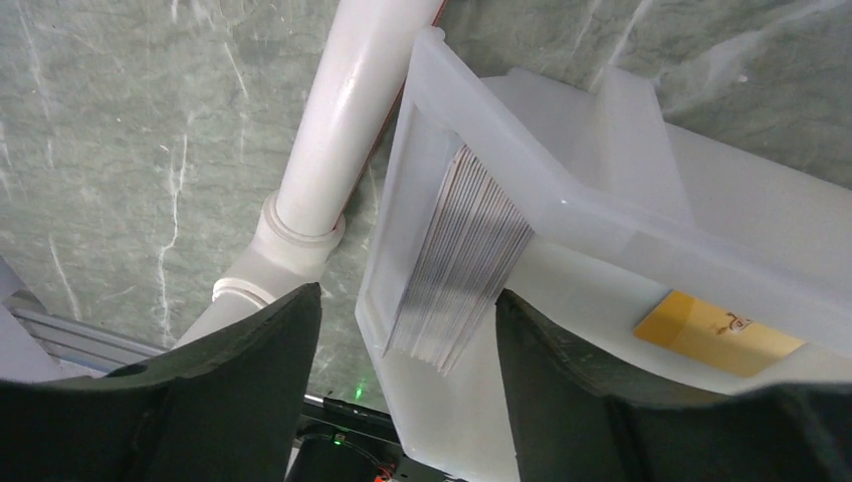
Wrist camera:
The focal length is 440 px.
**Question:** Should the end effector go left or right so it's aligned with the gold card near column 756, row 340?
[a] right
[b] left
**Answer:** a

